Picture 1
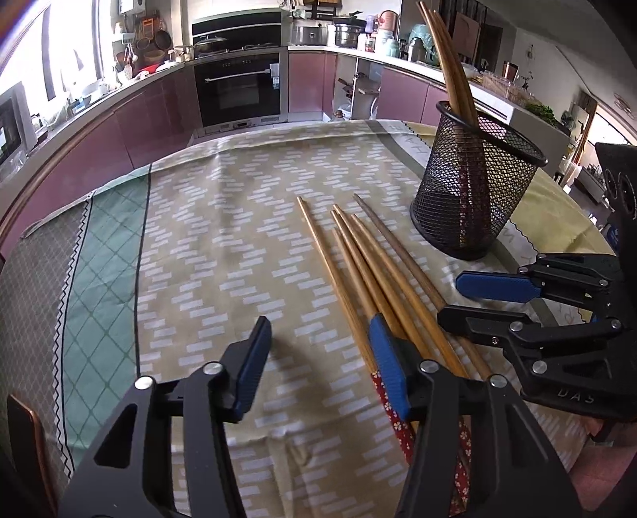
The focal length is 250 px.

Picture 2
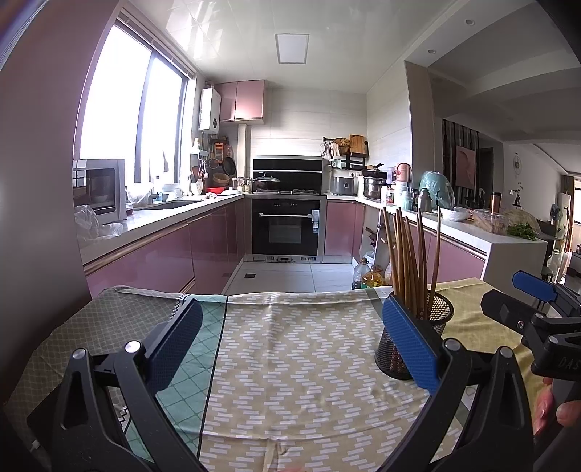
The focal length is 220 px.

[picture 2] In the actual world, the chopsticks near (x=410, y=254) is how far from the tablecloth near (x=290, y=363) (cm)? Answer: 22.5 cm.
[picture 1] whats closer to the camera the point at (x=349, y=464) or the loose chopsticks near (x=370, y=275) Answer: The point at (x=349, y=464).
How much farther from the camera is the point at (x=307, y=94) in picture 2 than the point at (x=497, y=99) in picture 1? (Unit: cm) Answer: 215.8 cm.
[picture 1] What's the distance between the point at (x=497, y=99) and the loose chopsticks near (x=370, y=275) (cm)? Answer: 78.2 cm.
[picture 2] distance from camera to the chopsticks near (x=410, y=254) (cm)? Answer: 28.7 cm.
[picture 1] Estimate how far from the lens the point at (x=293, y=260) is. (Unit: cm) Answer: 16.2 cm.
